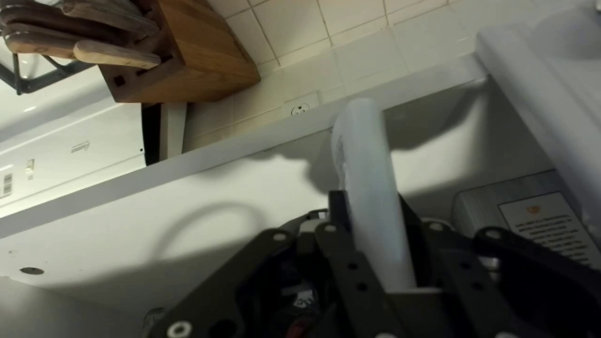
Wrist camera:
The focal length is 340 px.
Range to the surface at (77, 241), in cm? -> roughly 24 cm
What's the depth of the knife block at pixel (202, 61) in this frame, in cm? -> roughly 47 cm
Camera distance of the box at pixel (540, 220), in cm? -> roughly 22 cm
How far back from the lens is the surface at (454, 129), in cm? -> roughly 19 cm
Estimate the distance from the camera to the shelf at pixel (263, 202). (in cm) -> roughly 23 cm
